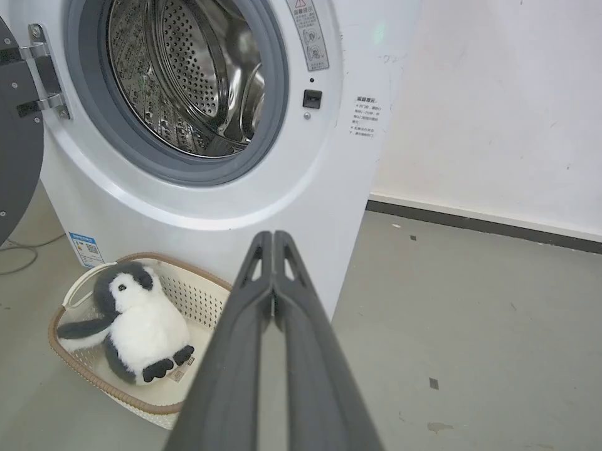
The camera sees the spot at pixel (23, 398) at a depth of 19.3 in.
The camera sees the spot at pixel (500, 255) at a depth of 38.2 in.
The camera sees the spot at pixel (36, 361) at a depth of 21.5 in.
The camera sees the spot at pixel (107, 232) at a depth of 23.8 in.
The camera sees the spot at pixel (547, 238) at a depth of 40.2 in.
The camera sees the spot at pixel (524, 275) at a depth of 36.0 in.
